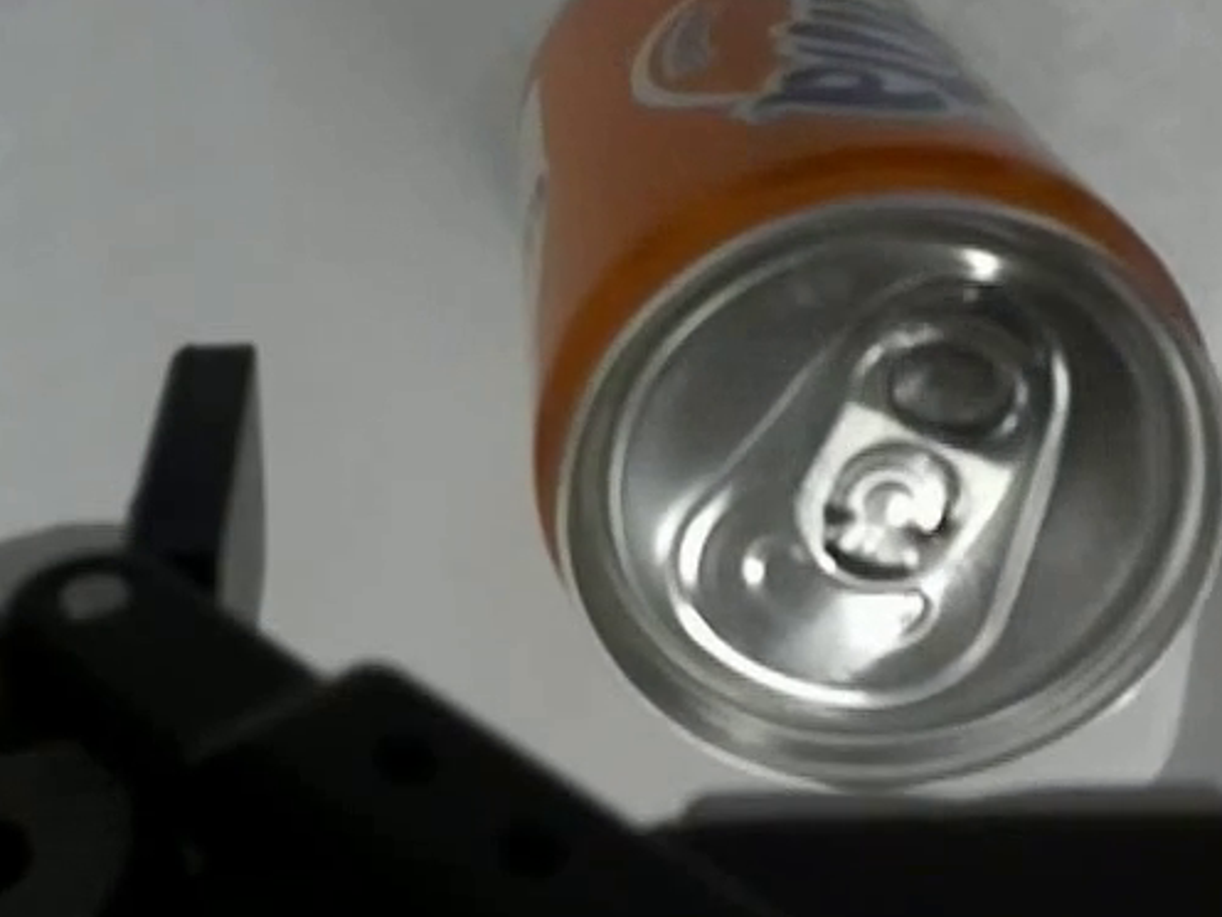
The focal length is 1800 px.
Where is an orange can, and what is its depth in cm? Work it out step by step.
Position in the image: (878, 405)
Endpoints: (580, 599), (1048, 155)
Apparent size = sqrt((1048 - 580)^2 + (599 - 155)^2) = 645 px
Real size ≈ 5.2 cm
Depth = focal length * real size / apparent size = 1800 * 5.2 / 645 = 14.5 cm
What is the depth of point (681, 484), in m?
0.145
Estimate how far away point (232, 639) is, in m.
0.107
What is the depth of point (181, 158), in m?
0.248
